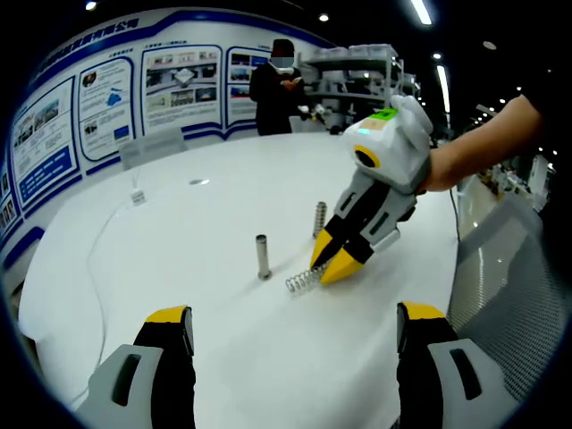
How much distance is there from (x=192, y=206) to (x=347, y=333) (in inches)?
14.29

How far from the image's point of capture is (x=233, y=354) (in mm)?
135

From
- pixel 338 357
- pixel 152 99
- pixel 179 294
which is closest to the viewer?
pixel 338 357

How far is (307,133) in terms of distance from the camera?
1378 mm

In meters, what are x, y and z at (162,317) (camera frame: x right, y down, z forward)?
(-0.067, 0.051, 0.071)

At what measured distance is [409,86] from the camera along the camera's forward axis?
2.265 m

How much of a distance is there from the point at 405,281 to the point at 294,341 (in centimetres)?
16.0

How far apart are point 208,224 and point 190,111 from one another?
2.042m

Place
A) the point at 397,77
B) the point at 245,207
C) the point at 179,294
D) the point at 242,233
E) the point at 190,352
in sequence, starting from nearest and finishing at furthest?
1. the point at 190,352
2. the point at 179,294
3. the point at 242,233
4. the point at 245,207
5. the point at 397,77

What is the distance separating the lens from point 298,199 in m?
0.391

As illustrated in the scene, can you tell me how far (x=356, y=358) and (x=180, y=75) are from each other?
2399 mm

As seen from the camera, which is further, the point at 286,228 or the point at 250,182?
the point at 250,182

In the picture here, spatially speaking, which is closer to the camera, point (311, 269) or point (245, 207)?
point (311, 269)

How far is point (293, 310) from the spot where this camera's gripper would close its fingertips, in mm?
76

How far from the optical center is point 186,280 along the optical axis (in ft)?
0.668

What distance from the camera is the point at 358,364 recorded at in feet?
0.417

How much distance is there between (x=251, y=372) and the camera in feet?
0.400

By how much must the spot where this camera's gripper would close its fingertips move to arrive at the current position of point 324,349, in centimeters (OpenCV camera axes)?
(2.7, 6.2, 2.8)

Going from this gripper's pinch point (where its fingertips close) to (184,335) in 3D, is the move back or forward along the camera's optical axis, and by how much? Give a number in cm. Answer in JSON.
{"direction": "back", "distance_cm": 4.8}

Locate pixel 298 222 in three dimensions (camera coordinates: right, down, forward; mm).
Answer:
(11, 6, 321)

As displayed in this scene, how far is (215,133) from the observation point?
1995mm

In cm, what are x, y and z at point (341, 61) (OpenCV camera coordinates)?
(68.8, -216.4, 186.6)

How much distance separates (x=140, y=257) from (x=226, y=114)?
2.258 meters

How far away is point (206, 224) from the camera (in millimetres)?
308

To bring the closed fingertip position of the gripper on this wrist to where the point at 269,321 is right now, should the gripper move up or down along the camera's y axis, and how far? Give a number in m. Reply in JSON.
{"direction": "down", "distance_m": 0.044}

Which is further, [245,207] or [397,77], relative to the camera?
[397,77]

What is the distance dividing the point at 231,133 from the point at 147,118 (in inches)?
43.08
